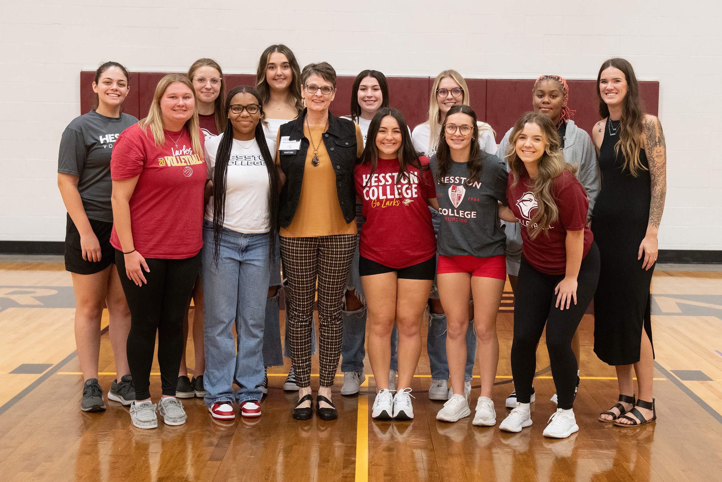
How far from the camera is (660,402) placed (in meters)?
3.15

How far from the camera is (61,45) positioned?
698cm

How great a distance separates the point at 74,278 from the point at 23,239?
5086mm

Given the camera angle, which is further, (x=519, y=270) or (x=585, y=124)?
(x=585, y=124)

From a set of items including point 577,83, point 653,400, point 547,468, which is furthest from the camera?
point 577,83

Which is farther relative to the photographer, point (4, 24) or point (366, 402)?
point (4, 24)

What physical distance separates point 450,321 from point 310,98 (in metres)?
1.22

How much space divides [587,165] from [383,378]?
1.40 m

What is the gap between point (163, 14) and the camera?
6898mm

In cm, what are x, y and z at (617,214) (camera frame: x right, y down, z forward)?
(116, -12, 273)

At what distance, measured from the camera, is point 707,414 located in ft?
9.81

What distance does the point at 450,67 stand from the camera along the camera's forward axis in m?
7.05

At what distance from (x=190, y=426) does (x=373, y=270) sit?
3.63ft

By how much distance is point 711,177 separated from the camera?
23.5ft

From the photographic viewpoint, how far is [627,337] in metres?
2.79

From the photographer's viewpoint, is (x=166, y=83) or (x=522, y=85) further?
(x=522, y=85)

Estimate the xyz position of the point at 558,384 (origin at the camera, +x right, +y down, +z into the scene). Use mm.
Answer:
(885, 644, 2709)

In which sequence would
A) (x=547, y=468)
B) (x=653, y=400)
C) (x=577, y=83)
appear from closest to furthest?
(x=547, y=468) < (x=653, y=400) < (x=577, y=83)

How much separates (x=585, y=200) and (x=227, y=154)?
1573 mm

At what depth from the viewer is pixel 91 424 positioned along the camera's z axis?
278 centimetres

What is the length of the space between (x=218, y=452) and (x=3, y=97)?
6.31 metres

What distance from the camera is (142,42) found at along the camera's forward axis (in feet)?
22.8

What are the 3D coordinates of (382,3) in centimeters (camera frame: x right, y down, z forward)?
(25, -272, 690)
